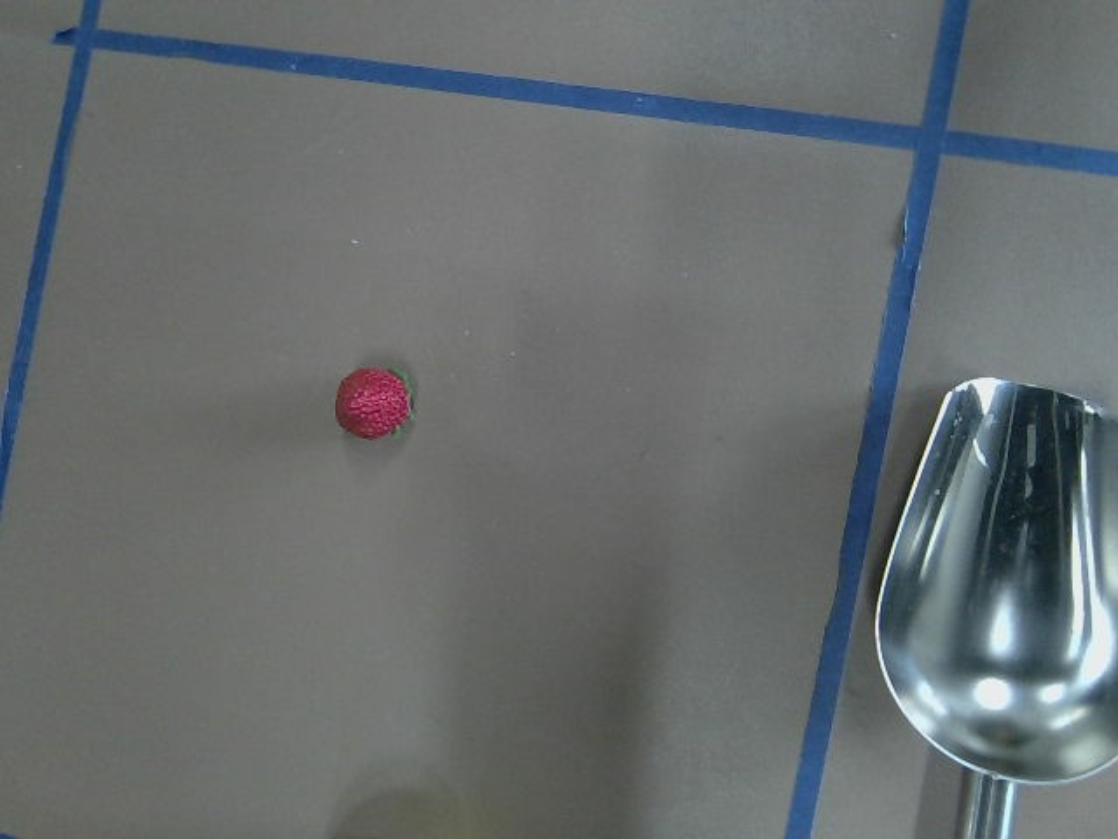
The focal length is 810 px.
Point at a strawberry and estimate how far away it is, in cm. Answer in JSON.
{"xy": [371, 402], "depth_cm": 34.2}
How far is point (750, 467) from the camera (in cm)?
34.2
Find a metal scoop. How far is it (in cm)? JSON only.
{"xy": [1015, 593], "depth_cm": 30.2}
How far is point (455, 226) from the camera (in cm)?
36.4
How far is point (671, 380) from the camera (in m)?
0.348
